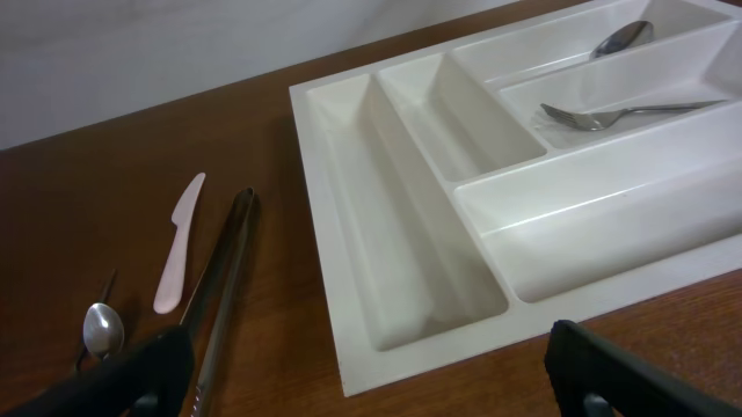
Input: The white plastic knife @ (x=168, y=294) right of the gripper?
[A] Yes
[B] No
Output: [B]
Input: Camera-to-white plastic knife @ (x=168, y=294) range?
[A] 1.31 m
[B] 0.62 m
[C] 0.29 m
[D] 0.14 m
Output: [C]
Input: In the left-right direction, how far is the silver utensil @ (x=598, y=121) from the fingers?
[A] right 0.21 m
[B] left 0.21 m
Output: [A]
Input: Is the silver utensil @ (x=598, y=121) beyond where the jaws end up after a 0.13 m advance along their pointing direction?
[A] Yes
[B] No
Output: [A]
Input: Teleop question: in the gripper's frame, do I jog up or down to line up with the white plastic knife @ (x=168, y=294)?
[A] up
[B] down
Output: [B]
